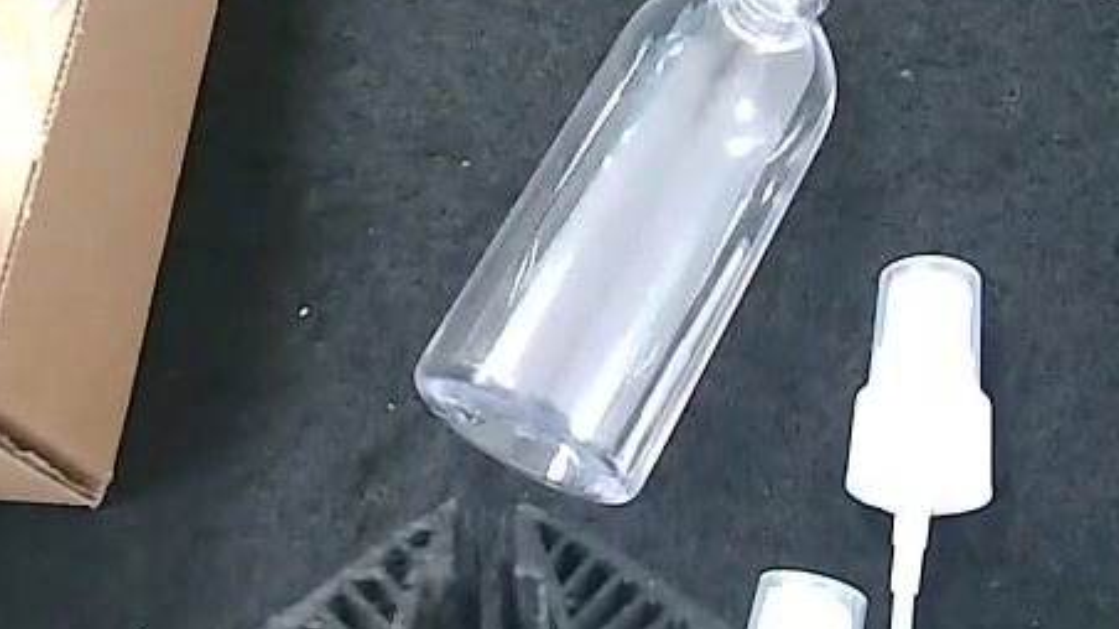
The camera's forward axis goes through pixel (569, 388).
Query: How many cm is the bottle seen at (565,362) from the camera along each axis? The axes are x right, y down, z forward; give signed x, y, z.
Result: (-0.1, -0.5, 17.8)
